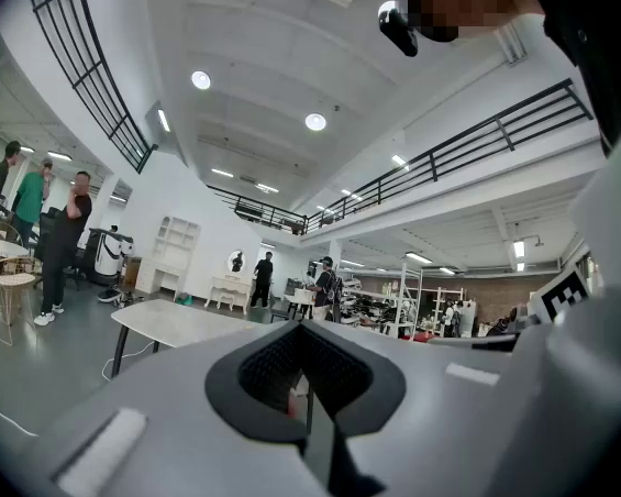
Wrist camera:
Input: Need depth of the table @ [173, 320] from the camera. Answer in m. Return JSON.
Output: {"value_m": 0.80}
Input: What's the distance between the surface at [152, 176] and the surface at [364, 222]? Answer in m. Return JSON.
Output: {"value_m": 5.38}
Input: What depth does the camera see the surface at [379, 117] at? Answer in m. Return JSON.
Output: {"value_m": 3.81}
